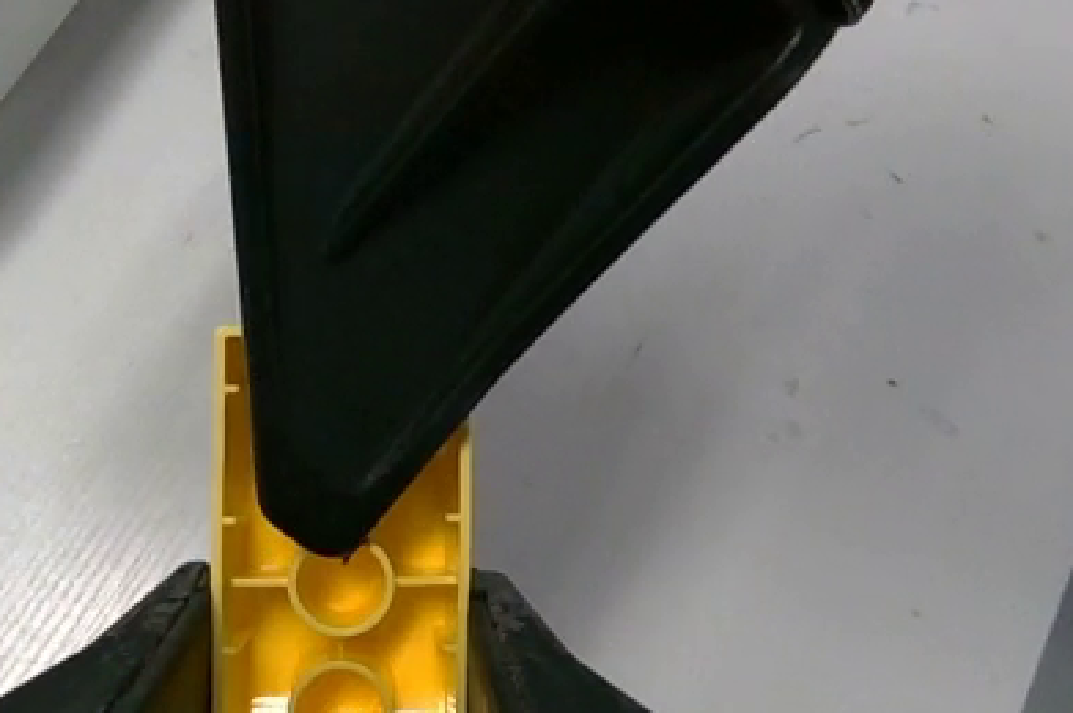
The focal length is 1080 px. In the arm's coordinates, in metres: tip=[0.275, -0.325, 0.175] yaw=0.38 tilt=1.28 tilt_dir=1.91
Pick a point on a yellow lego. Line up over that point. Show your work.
Yellow lego: at (338, 654)
Going straight down, the gripper lands at: (344, 592)
Error right in the picture ≈ -0.001 m
Error up in the picture ≈ -0.010 m
Picture right, in the arm's axes = (cos(yaw), sin(yaw)) = (cos(0.38), sin(0.38)) = (0.929, 0.371)
Picture up, in the arm's axes = (-sin(yaw), cos(yaw)) = (-0.371, 0.929)
Move = error right * picture right + error up * picture up = -0.001 * (0.929, 0.371) + (-0.010) * (-0.371, 0.929) = (0.003, -0.010) m
Target = tip + move = (0.275, -0.325) + (0.003, -0.010) = (0.278, -0.335) m
Distance to move = sqrt(0.003^2 + (-0.010)^2) = 0.010 m
Lined up already (within 0.02 m)? 0.010 < 0.02, so yes
